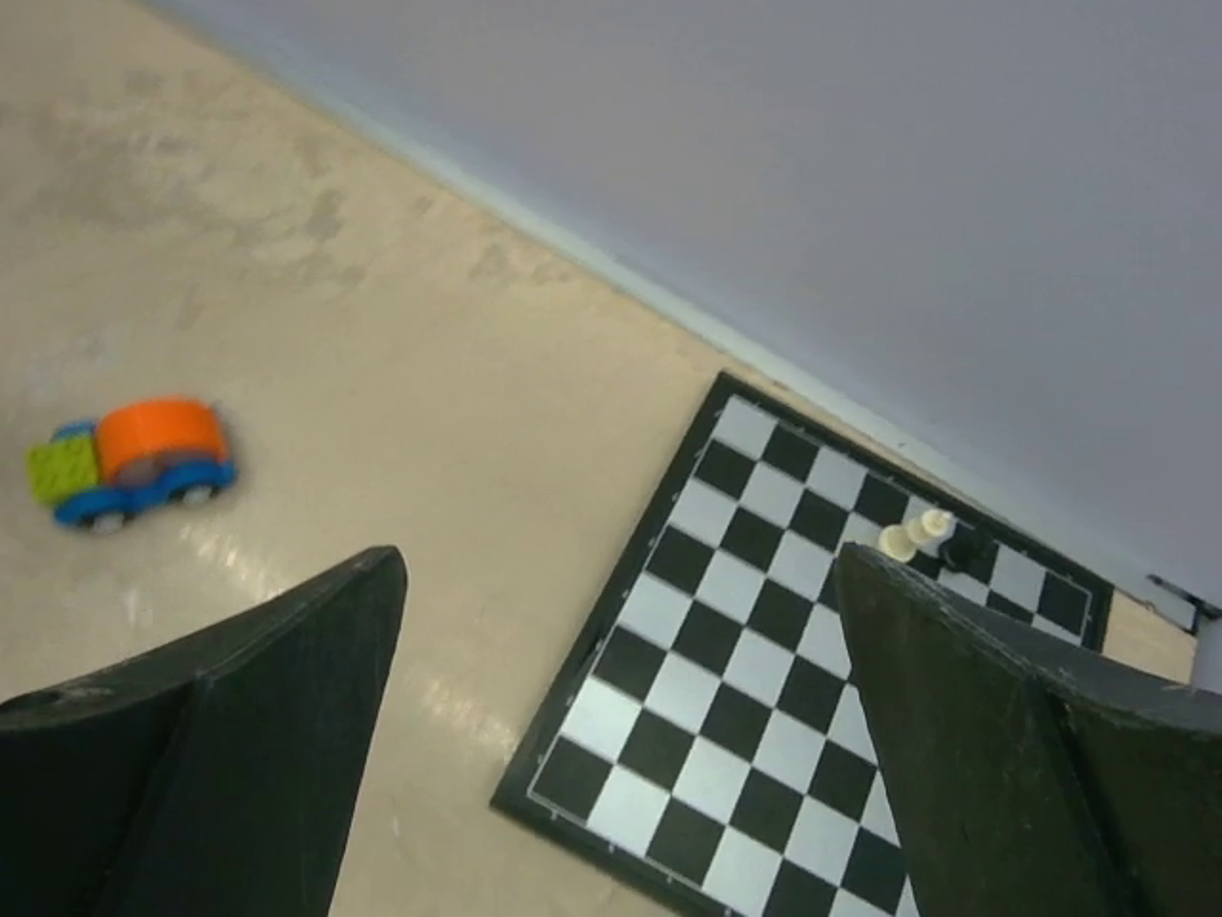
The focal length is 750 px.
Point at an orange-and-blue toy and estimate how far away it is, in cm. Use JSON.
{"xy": [159, 449], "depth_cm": 40.6}
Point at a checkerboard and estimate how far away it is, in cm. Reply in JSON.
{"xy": [697, 753], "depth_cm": 43.0}
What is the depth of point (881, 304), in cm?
50.5
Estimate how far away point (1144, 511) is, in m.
0.532
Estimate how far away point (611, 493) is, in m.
0.504
